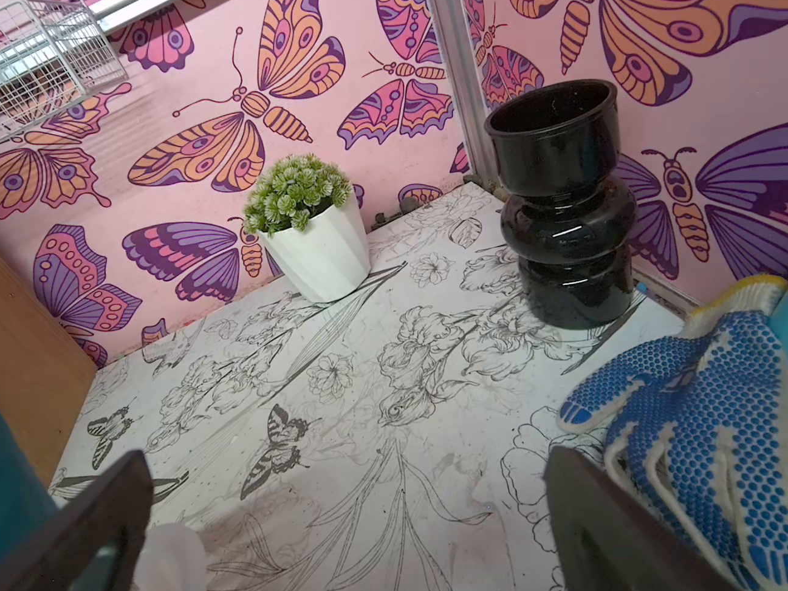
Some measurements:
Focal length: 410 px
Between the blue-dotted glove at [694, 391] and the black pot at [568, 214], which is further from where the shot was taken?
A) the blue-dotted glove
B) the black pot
B
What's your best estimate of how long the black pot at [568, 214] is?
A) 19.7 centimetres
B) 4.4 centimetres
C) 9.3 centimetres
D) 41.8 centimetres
A
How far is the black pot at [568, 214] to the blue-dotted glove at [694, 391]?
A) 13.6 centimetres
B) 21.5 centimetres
A
